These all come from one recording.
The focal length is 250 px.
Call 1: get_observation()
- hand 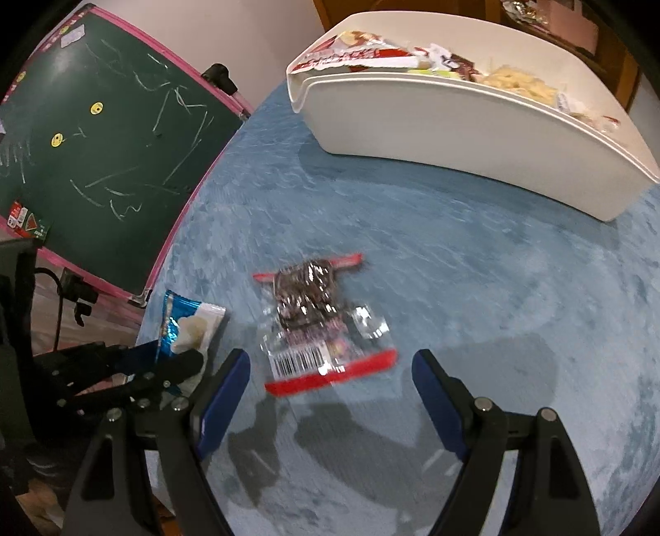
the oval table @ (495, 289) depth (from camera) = 136 millimetres
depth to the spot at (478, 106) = 101 millimetres
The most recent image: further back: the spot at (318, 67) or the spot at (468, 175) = the spot at (468, 175)
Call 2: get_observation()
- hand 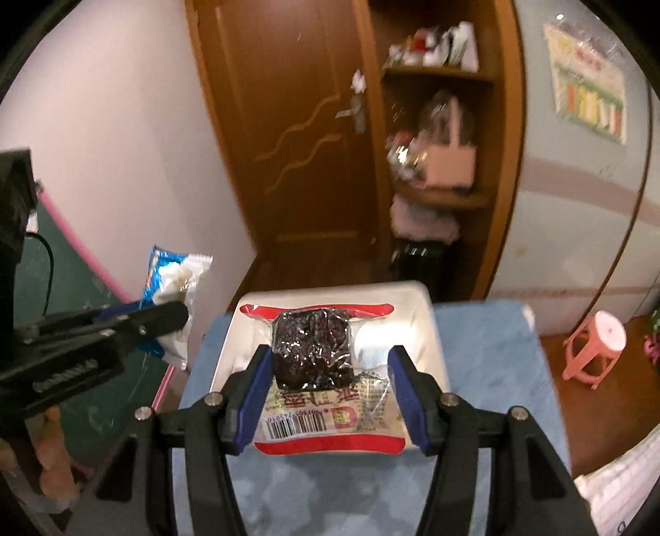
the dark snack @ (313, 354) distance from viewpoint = 117 millimetres
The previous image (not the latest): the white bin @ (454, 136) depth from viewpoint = 134 millimetres
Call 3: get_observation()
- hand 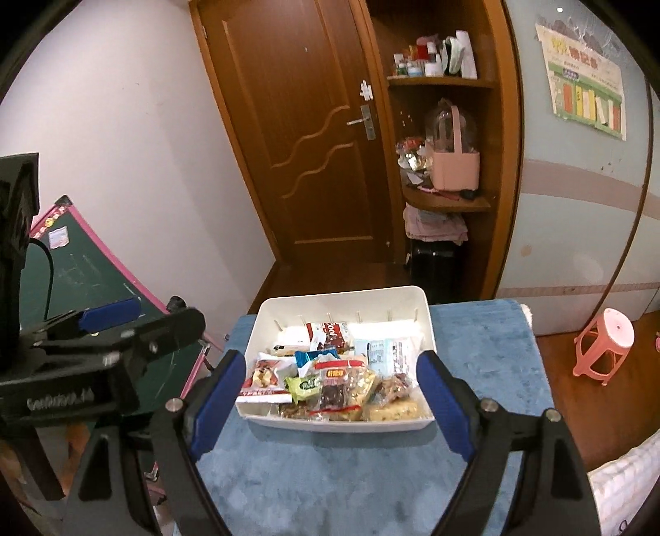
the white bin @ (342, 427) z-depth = 308 millimetres
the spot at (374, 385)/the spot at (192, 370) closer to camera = the spot at (374, 385)
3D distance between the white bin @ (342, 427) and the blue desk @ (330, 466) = 85 millimetres
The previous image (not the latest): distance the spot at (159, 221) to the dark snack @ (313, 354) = 1063 millimetres
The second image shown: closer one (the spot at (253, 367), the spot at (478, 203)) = the spot at (253, 367)
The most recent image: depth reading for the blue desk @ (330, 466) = 314 millimetres
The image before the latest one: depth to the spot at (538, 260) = 691 millimetres
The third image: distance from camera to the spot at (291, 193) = 1446 millimetres
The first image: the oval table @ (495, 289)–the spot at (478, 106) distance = 114 millimetres
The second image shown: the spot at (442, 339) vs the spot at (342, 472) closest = the spot at (342, 472)
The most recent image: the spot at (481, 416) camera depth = 70 millimetres
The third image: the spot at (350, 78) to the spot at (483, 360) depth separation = 534 millimetres
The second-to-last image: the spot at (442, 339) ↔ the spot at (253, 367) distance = 380 millimetres
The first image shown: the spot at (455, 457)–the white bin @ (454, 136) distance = 205 millimetres
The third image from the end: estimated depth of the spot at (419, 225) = 163 millimetres
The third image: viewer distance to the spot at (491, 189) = 643 millimetres
